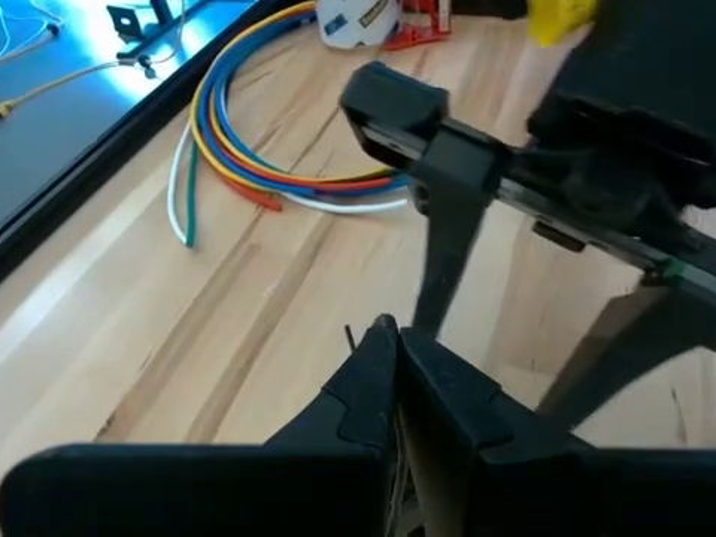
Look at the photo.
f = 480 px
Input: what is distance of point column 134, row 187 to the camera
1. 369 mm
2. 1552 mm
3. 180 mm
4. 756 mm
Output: 1. 369 mm
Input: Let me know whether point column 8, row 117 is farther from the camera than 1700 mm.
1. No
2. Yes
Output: 2. Yes
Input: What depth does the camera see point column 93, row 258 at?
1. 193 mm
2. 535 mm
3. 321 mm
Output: 3. 321 mm
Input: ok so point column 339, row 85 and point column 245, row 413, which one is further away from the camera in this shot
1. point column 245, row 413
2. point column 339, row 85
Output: 2. point column 339, row 85
